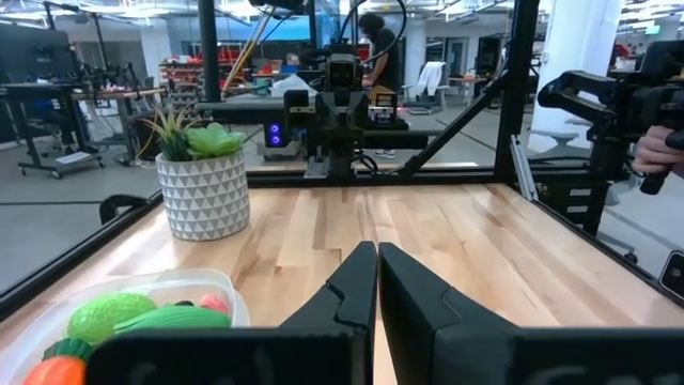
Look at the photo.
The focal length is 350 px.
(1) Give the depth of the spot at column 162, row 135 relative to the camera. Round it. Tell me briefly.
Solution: Roughly 52 centimetres.
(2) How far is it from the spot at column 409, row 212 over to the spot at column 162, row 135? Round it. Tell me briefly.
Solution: Just about 42 centimetres.
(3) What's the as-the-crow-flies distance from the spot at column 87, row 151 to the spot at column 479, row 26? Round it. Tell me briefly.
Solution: About 493 centimetres.
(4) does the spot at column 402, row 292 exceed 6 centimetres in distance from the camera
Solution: yes
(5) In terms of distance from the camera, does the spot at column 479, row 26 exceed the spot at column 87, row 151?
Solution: yes
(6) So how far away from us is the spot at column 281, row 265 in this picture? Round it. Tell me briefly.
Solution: Depth: 47 centimetres.
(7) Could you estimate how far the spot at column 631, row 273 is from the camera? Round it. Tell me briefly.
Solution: Roughly 43 centimetres.
